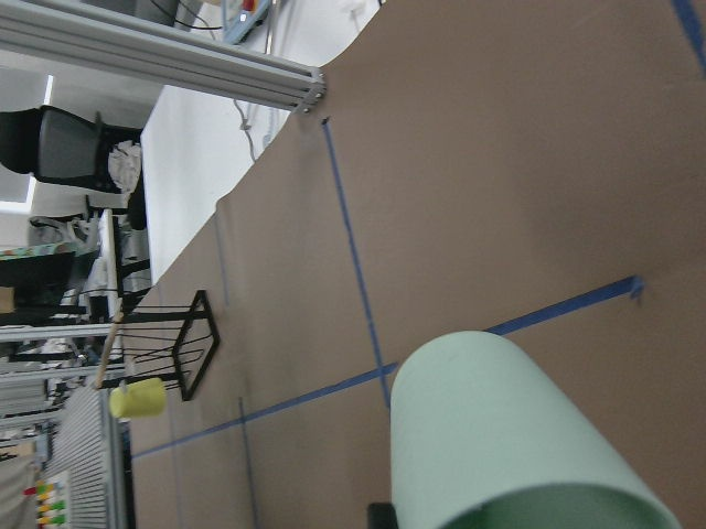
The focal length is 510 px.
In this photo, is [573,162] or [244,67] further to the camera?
[244,67]

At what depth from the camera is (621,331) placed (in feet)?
1.215

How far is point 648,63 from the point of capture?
0.356 m

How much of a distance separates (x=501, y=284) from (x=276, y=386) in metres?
0.452

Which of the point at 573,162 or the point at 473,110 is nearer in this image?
the point at 573,162

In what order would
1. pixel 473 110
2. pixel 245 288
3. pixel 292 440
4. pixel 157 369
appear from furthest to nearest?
pixel 157 369
pixel 245 288
pixel 292 440
pixel 473 110

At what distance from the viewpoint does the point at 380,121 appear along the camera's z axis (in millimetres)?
592

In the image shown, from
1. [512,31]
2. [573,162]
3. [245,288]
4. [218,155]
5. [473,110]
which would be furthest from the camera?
[218,155]

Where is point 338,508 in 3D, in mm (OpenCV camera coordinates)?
(-21, 315, 652)

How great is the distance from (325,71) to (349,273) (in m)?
0.272

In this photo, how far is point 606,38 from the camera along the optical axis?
0.380 metres

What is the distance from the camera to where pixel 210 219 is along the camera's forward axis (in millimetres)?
1011

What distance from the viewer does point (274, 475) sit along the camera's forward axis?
79.1cm

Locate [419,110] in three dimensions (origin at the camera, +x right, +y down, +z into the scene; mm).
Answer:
(69, -161, 540)

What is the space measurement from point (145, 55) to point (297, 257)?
32.2 cm

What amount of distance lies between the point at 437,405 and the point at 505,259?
12.51 inches

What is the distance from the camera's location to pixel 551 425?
133mm

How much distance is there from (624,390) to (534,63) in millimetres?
271

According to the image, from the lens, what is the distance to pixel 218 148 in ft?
3.295

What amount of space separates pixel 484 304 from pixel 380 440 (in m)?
0.223

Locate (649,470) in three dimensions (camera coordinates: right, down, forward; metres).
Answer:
(0.205, 0.144, 0.354)

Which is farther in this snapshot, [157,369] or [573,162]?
[157,369]

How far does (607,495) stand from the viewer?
0.514ft
